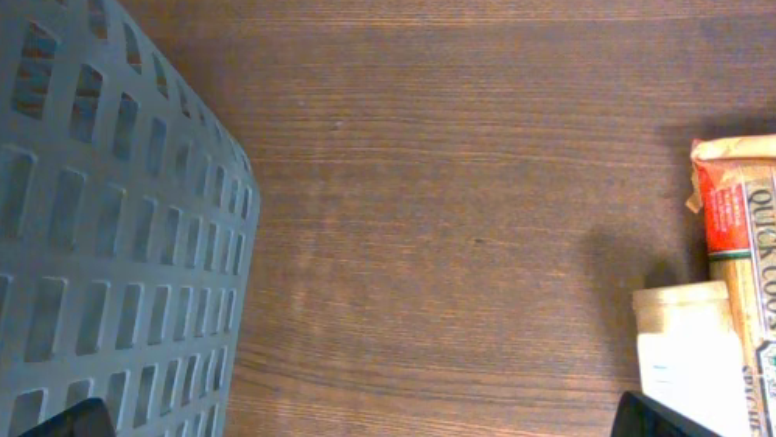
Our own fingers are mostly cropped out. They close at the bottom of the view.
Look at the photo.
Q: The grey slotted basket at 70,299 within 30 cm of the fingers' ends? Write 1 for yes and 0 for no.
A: 1
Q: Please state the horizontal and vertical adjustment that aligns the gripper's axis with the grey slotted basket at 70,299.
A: 10.1 cm left and 2.0 cm down
